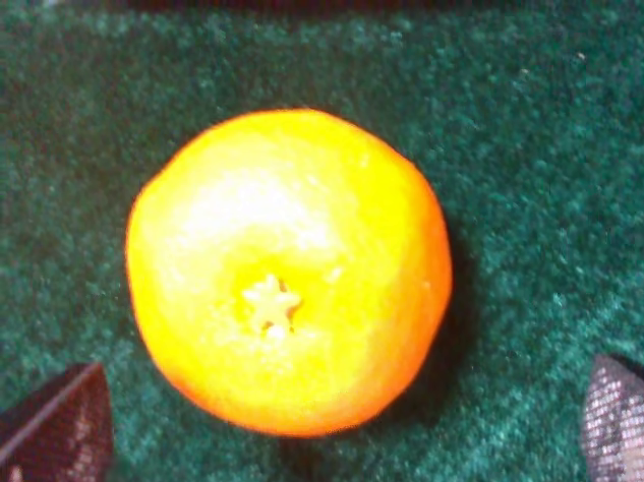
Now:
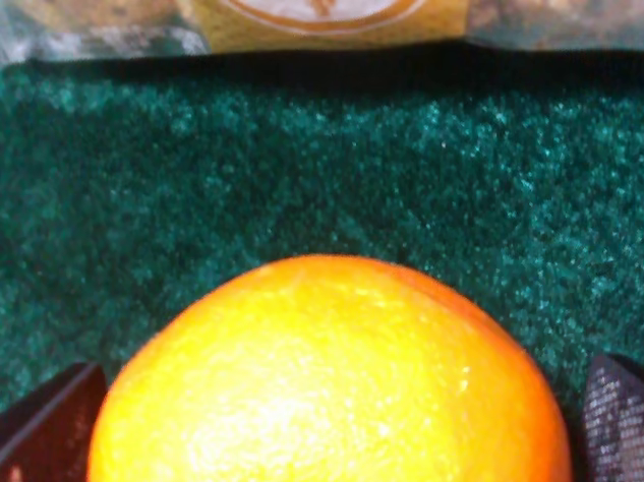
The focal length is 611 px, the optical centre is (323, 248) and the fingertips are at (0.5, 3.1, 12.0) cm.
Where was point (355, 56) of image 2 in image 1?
out of view
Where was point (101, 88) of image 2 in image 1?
[126, 17]
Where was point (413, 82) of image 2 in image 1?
[347, 1]
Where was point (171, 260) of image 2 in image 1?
[178, 144]
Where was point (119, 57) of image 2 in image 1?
out of view
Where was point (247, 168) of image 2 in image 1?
[232, 72]
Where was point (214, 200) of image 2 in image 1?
[208, 97]
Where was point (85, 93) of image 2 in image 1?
[115, 20]
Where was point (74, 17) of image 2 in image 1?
out of view
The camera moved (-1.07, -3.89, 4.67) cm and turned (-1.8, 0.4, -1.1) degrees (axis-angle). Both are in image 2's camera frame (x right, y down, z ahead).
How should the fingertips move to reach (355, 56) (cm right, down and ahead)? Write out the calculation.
Same point in image 1: out of view, so can't triangulate
Estimated depth ≈ 11.7 cm
Right of the camera = (x - centre x) · depth / focal length = (355 - 323) · 11.7 / 611 = 0.6 cm
Down from the camera = (y - centre y) · depth / focal length = (56 - 248) · 11.7 / 611 = -3.7 cm
From the fingertips = (right, down, depth) - fingertips = (0.6, -3.7, 11.7) - (0.5, 3.1, 12.0) = (0.1, -6.8, -0.3) cm
Is that point where the fingertips would close? no
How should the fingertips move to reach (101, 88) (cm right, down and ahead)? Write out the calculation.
Same point in image 1: (126, 17)
Lens distortion: small
Corrected for the turn = (126, 17) rotated by (1.8, -0.4, 1.1) degrees = (123, -10)
Disparity in y = -10 - 88 = -98 px
Pixels from centre = -10 - 248 = -258 px
Depth = (focal length · move down - pixels from centre · move ahead) / disparity = (611 · (-3.89) - (-258) · 4.67) / (-98) = (-2376.79 - (-1204.86)) / (-98) = -1171.93 / (-98) = 12.0 cm
Right of the camera = (x - centre x) · depth / focal length = (101 - 323) · 12.0 / 611 = -4.4 cm
Down from the camera = (y - centre y) · depth / focal length = (88 - 248) · 12.0 / 611 = -3.1 cm
From the fingertips = (right, down, depth) - fingertips = (-4.4, -3.1, 12.0) - (0.5, 3.1, 12.0) = (-4.9, -6.2, 0.0) cm
Is that point where the fingertips would close? no
